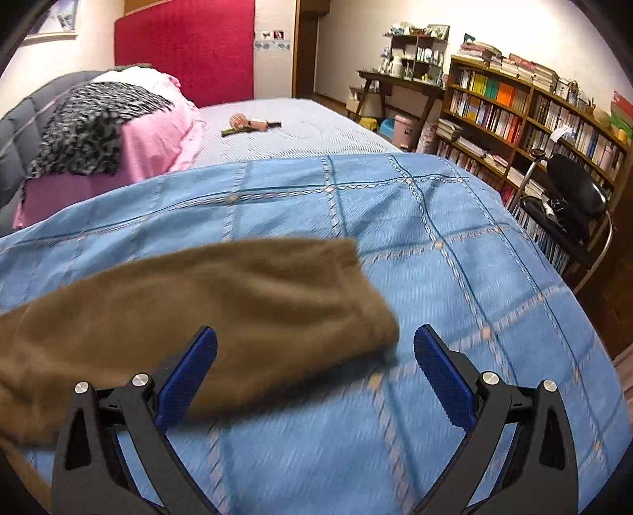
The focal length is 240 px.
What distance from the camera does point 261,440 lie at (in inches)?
5.47

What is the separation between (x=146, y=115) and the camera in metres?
0.619

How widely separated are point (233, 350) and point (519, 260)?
0.381 m

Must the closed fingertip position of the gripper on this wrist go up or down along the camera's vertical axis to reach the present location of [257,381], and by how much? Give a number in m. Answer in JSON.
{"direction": "down", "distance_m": 0.053}

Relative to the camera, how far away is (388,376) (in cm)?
17.6

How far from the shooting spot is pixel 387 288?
0.778 ft

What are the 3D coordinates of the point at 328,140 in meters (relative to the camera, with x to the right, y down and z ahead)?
(0.072, -0.570, 1.069)

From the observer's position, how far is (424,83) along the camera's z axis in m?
1.554

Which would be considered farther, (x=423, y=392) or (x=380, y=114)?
(x=380, y=114)

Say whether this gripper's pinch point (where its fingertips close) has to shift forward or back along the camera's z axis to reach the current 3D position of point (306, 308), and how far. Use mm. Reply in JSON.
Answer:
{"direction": "forward", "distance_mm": 74}

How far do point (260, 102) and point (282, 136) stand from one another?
1165 millimetres

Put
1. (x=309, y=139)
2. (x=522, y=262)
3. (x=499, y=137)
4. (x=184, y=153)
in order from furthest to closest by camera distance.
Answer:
(x=499, y=137) > (x=309, y=139) > (x=184, y=153) > (x=522, y=262)

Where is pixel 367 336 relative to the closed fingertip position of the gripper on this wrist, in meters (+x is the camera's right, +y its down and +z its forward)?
(0.040, 0.024, 0.051)

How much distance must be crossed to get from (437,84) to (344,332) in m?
2.561

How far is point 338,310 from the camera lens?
7.74 inches

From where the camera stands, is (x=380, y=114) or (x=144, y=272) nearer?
(x=144, y=272)

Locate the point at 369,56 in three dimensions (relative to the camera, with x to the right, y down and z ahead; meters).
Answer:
(0.794, -2.901, 2.521)

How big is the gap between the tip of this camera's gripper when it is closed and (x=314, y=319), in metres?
0.064

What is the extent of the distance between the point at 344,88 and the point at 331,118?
2.872m

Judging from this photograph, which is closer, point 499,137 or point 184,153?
point 184,153

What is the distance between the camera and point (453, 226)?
0.299 m

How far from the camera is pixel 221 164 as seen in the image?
0.351 m

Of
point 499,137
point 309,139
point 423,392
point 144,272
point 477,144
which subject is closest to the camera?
point 423,392

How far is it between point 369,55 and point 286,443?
3.957m

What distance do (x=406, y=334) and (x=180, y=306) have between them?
0.209 m

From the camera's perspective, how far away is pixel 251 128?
112.9 centimetres

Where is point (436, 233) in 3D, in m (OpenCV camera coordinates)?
(0.162, -0.034, 0.290)
